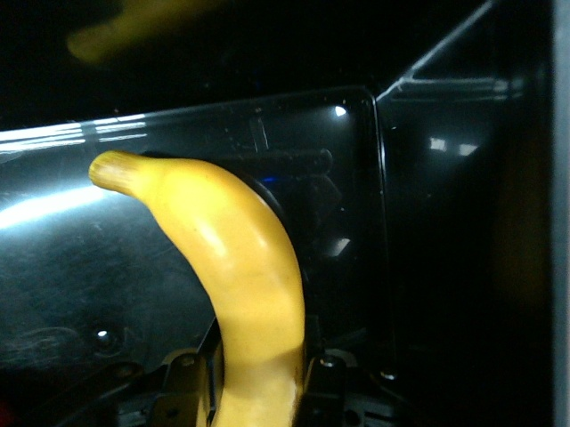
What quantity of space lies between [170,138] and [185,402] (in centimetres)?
11.6

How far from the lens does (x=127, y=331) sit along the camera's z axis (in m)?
0.18

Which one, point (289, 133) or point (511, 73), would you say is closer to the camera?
point (511, 73)

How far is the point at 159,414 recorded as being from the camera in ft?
0.28

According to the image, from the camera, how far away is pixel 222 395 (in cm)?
13.7

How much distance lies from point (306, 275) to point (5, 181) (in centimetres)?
15.3

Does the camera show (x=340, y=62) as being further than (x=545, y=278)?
Yes

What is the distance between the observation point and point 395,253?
0.542 feet

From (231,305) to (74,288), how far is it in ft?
0.32

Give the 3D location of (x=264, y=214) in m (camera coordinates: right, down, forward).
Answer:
(-0.009, -0.001, 0.130)

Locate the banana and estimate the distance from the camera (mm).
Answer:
(240, 267), 125 mm

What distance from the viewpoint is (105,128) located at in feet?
0.53

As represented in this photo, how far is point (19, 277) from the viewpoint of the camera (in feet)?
0.56

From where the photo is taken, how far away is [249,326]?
0.13 meters

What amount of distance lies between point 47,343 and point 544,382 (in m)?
0.21

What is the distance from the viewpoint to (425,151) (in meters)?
0.12

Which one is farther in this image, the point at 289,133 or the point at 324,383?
the point at 289,133

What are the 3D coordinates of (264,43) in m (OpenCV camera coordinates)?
(-0.008, -0.055, 0.108)
